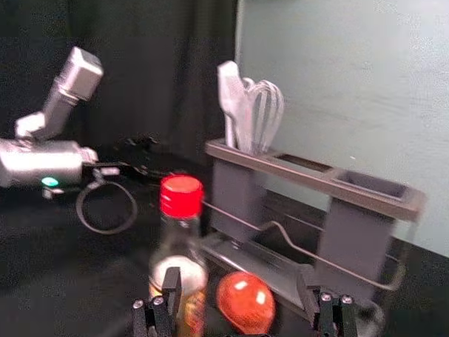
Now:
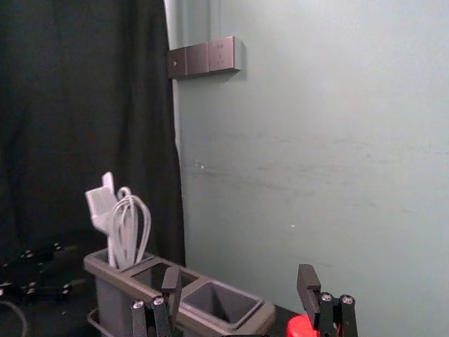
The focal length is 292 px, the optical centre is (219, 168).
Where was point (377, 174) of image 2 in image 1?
out of view
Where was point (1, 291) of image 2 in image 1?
[118, 170]
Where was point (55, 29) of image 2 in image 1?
out of view
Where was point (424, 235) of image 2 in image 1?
out of view
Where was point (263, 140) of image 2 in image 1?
[335, 66]
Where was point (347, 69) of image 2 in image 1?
out of view
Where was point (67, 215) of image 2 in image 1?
[126, 124]
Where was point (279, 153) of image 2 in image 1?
[350, 81]
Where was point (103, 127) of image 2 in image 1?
[166, 37]
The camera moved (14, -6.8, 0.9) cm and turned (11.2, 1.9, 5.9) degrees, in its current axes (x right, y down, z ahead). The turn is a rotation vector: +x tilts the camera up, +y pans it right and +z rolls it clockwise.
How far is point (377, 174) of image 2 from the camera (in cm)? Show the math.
Match in image 1: out of view, so can't triangulate
Estimated depth ≈ 66.5 cm
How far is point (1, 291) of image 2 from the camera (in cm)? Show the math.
Match in image 1: (118, 170)
Lens distortion: small
Without the rotation = (118, 170) rotated by (-11.2, -1.9, -5.9) degrees = (108, 240)
Shift in x = 108 - 1 = 107 px
Pixels from centre = 108 - 219 = -111 px
Depth = (focal length * move right - pixels from centre * move ahead) / shift = (292 * 14 - (-111) * 0.9) / 107 = (4088 - (-99.9)) / 107 = 4187.9 / 107 = 39.1 cm
